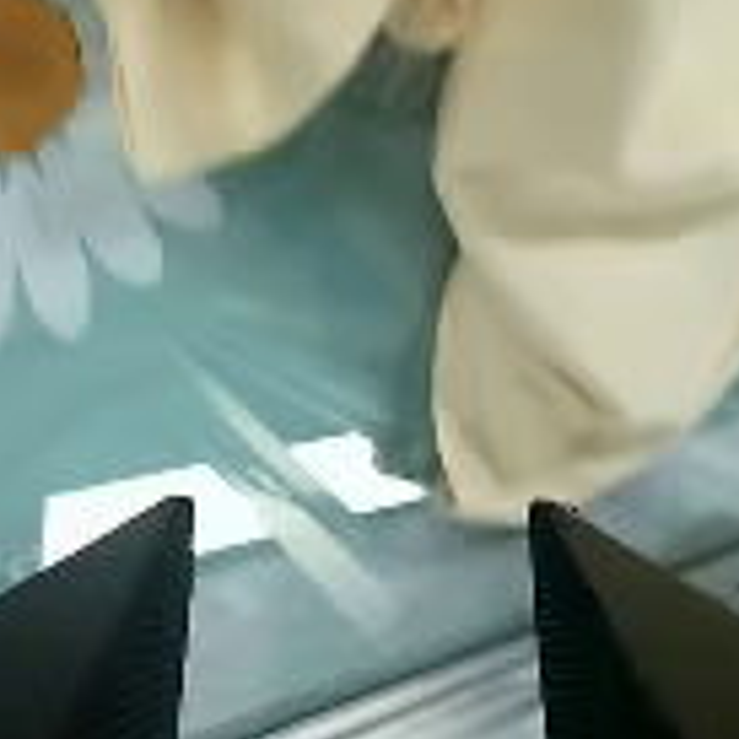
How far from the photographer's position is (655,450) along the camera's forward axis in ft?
1.249

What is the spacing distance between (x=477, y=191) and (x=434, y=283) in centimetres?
3.0

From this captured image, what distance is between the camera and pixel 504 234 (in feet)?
1.048

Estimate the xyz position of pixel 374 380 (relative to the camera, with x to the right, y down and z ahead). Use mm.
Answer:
(1, 3, 327)

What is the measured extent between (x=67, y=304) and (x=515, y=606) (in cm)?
18.2

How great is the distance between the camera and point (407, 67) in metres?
0.304

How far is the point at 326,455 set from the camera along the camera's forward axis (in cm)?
32.4

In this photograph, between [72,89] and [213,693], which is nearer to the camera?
[72,89]

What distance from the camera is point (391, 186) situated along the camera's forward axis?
0.311 m

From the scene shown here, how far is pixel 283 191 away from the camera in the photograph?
0.292 meters

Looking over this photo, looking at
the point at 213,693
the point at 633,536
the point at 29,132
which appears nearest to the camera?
the point at 29,132

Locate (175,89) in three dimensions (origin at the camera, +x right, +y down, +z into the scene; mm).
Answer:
(-39, -56, 259)

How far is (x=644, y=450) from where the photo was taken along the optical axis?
1.231ft

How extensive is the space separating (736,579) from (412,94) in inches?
9.06

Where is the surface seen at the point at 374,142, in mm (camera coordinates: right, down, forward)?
(1, -53, 304)

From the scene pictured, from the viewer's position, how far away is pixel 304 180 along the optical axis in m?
0.295

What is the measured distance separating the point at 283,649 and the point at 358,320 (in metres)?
0.088

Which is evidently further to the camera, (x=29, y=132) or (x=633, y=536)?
(x=633, y=536)

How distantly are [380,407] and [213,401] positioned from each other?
0.170ft

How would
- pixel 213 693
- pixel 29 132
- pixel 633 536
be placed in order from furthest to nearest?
pixel 633 536, pixel 213 693, pixel 29 132

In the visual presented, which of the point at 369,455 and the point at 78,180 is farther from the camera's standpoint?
the point at 369,455

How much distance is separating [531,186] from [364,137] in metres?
0.044

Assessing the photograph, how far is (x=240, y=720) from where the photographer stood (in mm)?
332
